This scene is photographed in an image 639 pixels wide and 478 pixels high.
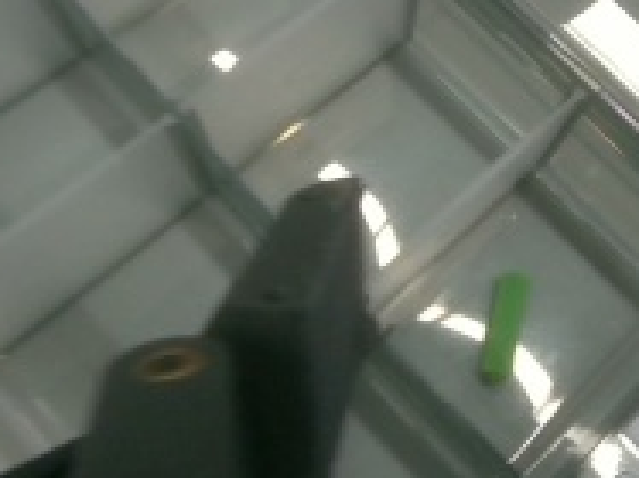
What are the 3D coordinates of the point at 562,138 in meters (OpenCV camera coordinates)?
(0.055, -0.023, 0.162)

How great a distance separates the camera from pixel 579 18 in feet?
0.62

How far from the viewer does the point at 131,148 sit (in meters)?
0.14

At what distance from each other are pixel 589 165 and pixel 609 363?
0.05m

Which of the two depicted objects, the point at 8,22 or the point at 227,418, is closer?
the point at 227,418

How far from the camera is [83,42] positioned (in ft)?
0.61

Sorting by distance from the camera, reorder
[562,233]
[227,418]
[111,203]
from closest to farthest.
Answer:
[227,418]
[111,203]
[562,233]

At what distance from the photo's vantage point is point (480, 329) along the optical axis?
0.17 m

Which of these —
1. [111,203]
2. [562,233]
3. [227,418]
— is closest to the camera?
[227,418]

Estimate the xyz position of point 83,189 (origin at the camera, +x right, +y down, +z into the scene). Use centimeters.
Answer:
(-4.1, -0.9, 14.1)

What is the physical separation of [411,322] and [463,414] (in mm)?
23

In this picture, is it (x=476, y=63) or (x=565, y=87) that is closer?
(x=565, y=87)

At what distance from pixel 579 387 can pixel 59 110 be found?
13.7cm

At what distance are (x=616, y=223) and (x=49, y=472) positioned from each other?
143mm

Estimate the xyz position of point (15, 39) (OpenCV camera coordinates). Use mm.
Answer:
(-65, -44, 171)

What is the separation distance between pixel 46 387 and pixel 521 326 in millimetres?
103

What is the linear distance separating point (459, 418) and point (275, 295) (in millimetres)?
97

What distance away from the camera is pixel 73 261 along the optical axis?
0.16m

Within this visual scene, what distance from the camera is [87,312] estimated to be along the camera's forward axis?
6.84 inches

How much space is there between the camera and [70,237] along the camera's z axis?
151 millimetres

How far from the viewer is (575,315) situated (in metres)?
0.17

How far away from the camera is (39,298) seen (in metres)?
0.16
